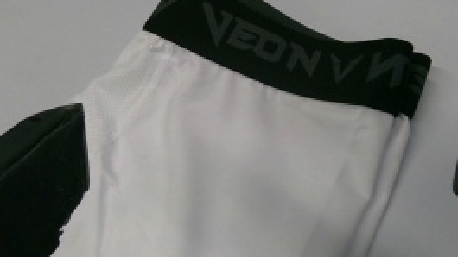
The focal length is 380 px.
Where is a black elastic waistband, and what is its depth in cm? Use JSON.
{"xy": [211, 18], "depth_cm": 20.3}
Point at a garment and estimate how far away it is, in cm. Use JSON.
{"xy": [249, 112], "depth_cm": 20.2}
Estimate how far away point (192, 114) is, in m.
0.216
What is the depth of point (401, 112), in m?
0.177
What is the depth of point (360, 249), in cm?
15.0
